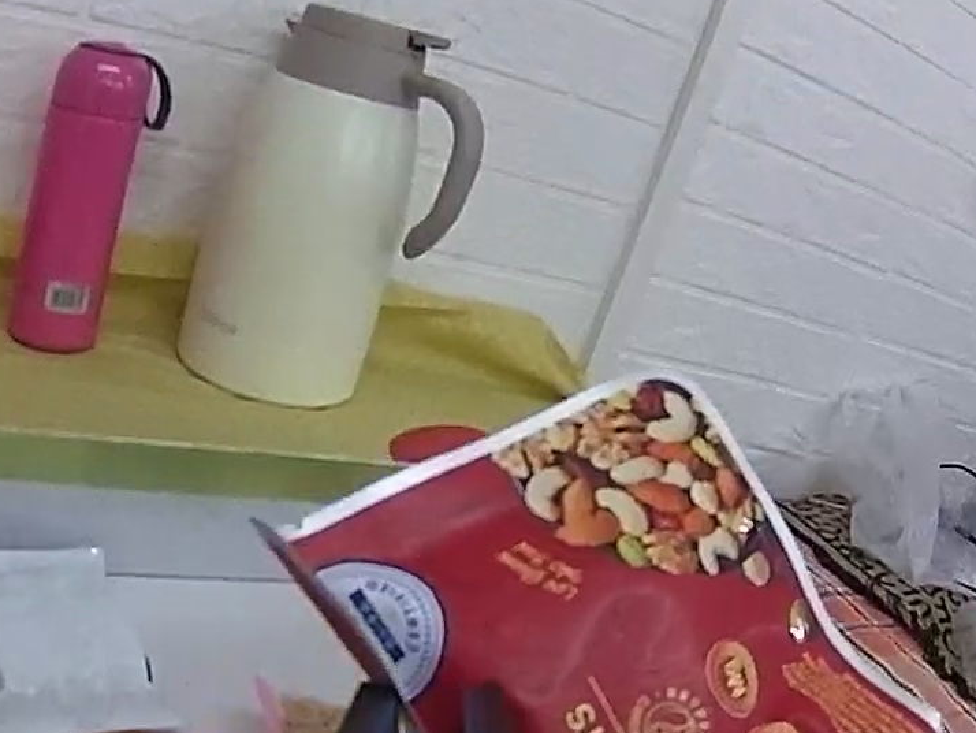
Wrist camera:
Please report the distance between the lens and the red nut pouch seen at (596,558). Answer: 0.178 m.
Quick check: the cream thermos jug seen at (301,242) wider than 0.093 m? True or false? Answer: True.
